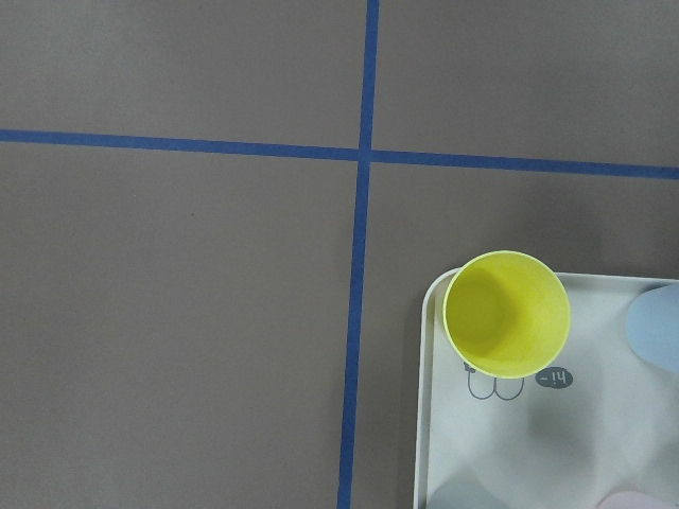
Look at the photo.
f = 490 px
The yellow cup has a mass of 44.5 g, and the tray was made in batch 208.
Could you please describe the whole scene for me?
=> A white tray holding several pastel and bright round objects that look like cups sits at the lower right on a plain grey-brown surface. A yellow cup stands at the tray's corner, with pale blue and pink items partly in view nearby. Two blue lines cross on the surface, dividing it into sections.
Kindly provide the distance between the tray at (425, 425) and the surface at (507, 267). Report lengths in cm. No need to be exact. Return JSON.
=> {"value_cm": 13}
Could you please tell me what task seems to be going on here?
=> The robot seems to be picking up or arranging cups in a tray.
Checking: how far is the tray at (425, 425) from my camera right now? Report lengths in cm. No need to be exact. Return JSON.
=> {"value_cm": 37}
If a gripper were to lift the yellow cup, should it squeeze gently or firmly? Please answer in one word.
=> Gently
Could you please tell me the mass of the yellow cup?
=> 44.5 g
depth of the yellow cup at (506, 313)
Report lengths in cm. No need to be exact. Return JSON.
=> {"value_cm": 37}
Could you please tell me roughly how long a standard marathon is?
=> About 42.2 kilometres
